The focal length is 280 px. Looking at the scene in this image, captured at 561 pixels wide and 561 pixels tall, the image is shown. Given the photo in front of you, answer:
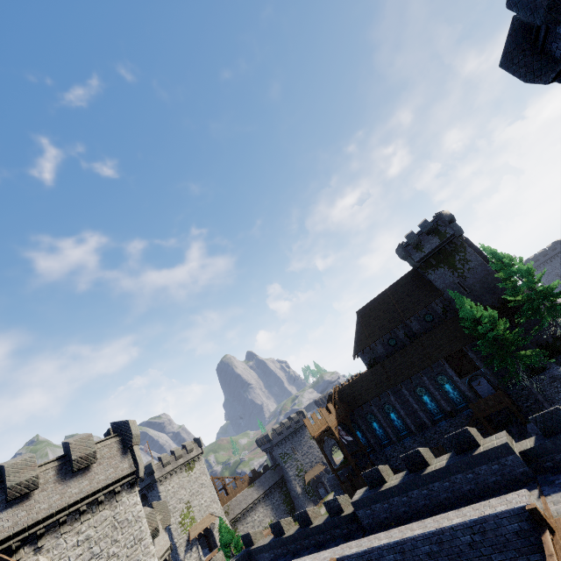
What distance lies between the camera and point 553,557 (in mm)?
8680

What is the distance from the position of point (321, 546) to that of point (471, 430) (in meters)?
13.0

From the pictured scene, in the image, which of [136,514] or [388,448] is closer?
[136,514]

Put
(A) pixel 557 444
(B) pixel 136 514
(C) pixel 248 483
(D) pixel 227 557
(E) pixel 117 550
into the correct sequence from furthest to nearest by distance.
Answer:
1. (C) pixel 248 483
2. (D) pixel 227 557
3. (B) pixel 136 514
4. (E) pixel 117 550
5. (A) pixel 557 444

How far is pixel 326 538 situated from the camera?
62.2ft

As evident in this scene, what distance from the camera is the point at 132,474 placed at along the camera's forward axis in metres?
19.6

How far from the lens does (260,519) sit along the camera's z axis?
184 feet

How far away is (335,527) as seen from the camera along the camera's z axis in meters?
18.6

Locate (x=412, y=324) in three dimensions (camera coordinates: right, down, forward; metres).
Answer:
(18.03, 6.05, 38.34)

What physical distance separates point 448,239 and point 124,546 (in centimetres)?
4226

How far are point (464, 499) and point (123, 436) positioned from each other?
2182 cm

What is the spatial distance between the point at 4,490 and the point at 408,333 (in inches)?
1594

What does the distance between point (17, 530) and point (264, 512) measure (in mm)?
55489

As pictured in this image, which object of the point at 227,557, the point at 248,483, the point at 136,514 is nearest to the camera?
the point at 136,514

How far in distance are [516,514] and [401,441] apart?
96.3 feet

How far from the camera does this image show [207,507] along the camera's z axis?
50.6 m

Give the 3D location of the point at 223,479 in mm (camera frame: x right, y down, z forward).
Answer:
(-11897, 41323, 58125)

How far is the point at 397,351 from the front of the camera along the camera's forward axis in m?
39.5

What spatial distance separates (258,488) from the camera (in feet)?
193

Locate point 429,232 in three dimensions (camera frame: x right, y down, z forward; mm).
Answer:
(19614, -6270, 36812)

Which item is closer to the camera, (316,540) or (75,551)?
(75,551)

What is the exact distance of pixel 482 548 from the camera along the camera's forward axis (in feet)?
36.0
